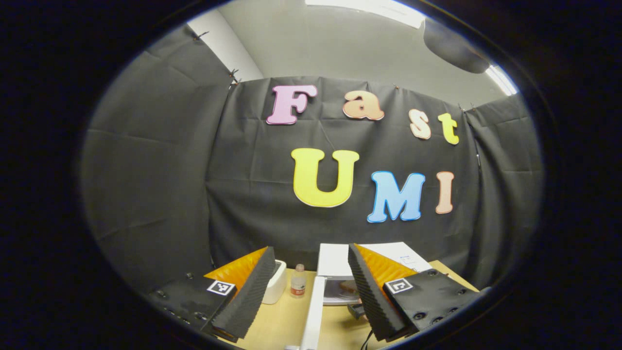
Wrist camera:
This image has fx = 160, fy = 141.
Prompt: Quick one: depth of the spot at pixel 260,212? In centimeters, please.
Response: 74.9 cm

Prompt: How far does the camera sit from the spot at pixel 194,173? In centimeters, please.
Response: 66.1 cm

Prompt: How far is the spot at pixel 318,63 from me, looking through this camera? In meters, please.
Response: 1.878 m

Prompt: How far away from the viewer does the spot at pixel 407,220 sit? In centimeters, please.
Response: 74.3 cm

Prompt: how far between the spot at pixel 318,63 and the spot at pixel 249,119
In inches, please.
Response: 81.1 in

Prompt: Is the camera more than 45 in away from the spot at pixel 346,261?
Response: No

